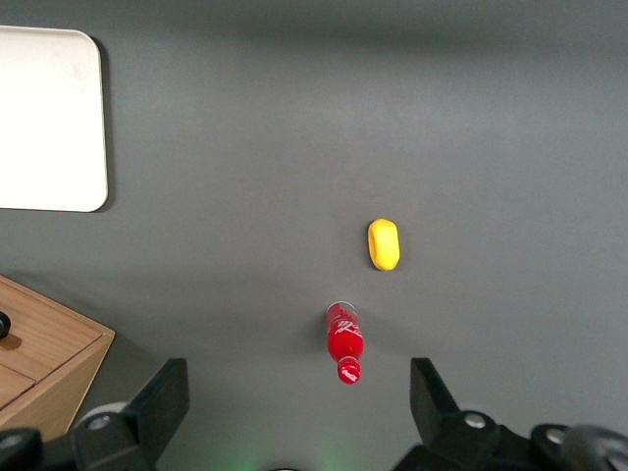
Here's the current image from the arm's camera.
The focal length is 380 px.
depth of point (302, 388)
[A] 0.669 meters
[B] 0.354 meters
A
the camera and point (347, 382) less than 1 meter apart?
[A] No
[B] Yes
B
